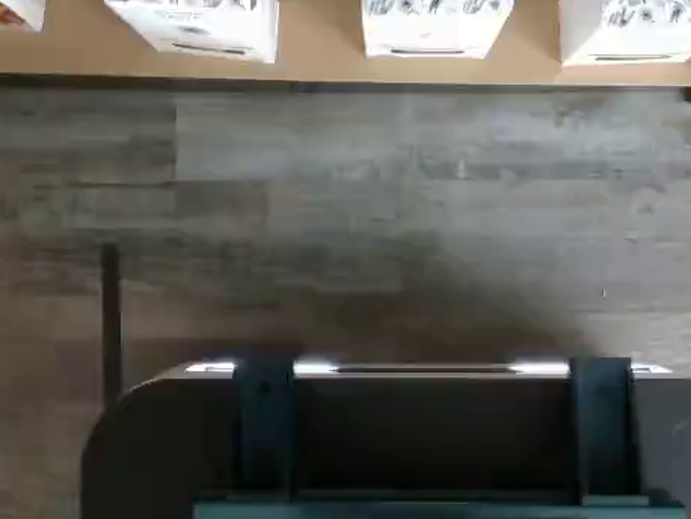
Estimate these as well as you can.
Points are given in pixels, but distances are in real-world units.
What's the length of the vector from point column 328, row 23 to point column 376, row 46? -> They're about 8.2 centimetres apart.
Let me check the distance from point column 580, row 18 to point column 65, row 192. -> Looks like 56.3 centimetres.
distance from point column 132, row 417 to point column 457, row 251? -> 43.4 centimetres or so.
